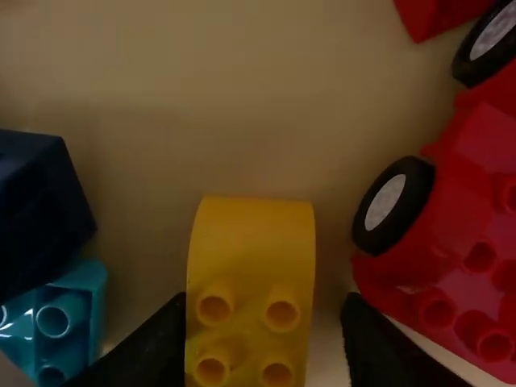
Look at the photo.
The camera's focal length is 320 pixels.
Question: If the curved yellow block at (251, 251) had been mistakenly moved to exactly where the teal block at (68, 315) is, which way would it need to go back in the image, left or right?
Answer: Right.

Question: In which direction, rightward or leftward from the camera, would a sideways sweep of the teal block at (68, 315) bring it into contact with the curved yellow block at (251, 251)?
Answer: Rightward.

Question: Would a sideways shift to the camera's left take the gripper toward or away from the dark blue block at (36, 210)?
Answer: Toward.

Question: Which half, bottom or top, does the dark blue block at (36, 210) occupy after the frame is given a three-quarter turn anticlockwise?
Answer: Top.

